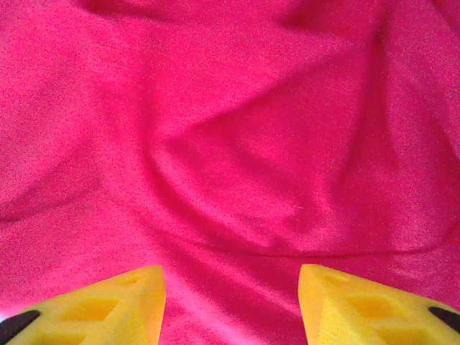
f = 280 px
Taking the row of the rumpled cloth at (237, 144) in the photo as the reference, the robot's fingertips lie below it.
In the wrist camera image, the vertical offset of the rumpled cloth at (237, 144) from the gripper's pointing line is 21 mm up.
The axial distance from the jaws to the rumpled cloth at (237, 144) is 70 mm.
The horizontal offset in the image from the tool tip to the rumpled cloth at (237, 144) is 4 mm to the right.
